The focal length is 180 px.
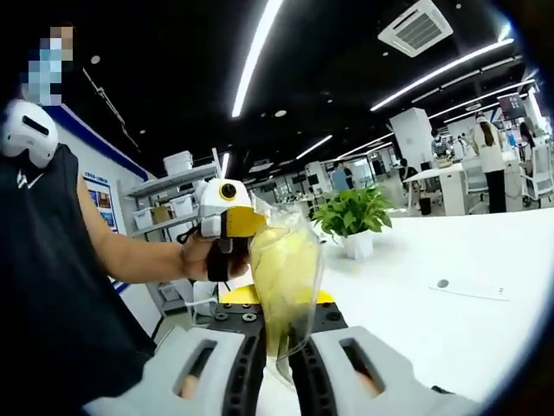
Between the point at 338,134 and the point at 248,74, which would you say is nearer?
the point at 248,74

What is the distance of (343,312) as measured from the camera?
17.55 inches

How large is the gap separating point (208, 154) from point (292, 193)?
107.94 inches

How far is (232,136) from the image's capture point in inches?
144.30

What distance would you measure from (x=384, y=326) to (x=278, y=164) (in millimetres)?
5395

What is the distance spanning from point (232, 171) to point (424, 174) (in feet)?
16.345

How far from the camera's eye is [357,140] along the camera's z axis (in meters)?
5.028

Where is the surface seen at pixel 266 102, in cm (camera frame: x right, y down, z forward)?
(-20.7, -175.0, 277.6)

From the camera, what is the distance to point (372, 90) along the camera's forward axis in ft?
9.202

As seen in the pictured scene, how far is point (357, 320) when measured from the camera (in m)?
0.387

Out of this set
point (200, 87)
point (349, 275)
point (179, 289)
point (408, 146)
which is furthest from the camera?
point (408, 146)

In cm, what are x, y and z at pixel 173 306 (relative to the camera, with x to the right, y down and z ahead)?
(-153.0, 148.1, 204.3)

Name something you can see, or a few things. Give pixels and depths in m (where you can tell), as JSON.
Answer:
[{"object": "potted plant", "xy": [355, 221], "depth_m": 0.706}, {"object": "table", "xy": [485, 251]}]

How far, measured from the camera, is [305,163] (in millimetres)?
5571

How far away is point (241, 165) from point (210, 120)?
257.2cm

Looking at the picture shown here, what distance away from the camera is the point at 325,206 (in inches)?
31.45

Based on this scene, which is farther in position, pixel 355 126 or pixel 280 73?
pixel 355 126

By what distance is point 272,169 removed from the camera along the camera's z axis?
551.1 cm
